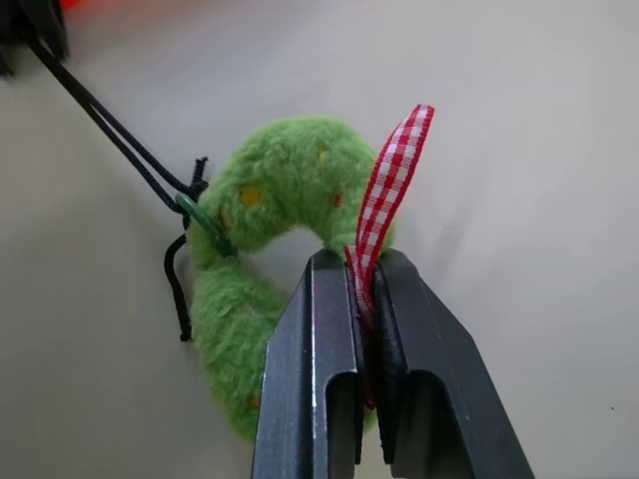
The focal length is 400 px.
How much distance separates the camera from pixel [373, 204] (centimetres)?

7.4

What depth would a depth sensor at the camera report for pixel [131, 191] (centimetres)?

11.7

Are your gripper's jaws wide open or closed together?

Closed together, or nearly so.

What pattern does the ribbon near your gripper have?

It has a red and white checked, gingham-like pattern.

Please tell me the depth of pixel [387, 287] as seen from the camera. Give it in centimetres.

7.2

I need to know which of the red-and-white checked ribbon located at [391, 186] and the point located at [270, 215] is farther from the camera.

point located at [270, 215]

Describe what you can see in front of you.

A fuzzy green curved plush item with small yellow and red spots lies on a pale surface, with a black cord attached to it by a green ring. Your dark gripper jaws are over one side of it, where a checked ribbon sticks up. A blurry dark object and a bit of red show at the top left.

